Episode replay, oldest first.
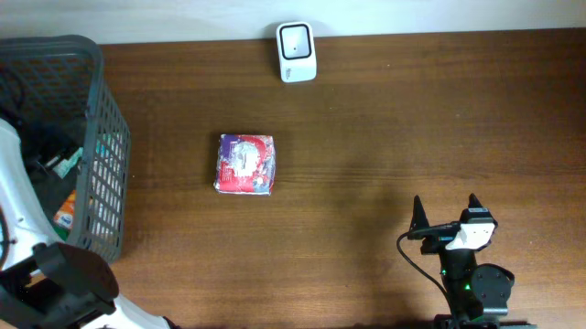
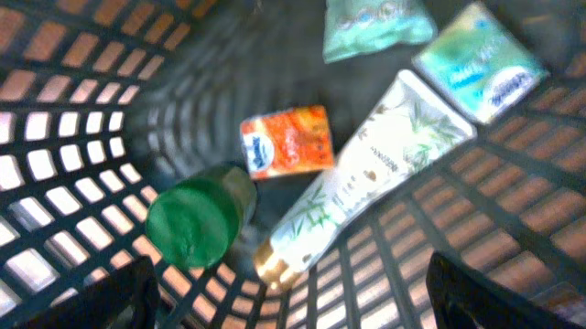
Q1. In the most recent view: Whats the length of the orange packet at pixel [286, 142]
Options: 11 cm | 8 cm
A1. 8 cm

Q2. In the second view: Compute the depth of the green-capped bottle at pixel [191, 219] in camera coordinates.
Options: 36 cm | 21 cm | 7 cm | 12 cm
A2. 21 cm

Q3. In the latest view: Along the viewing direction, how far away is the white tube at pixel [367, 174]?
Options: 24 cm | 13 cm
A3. 24 cm

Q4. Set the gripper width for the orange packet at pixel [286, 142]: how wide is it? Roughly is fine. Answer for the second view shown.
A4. 5 cm.

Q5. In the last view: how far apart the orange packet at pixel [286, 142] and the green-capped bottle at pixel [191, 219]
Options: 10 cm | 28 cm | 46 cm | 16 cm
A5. 10 cm

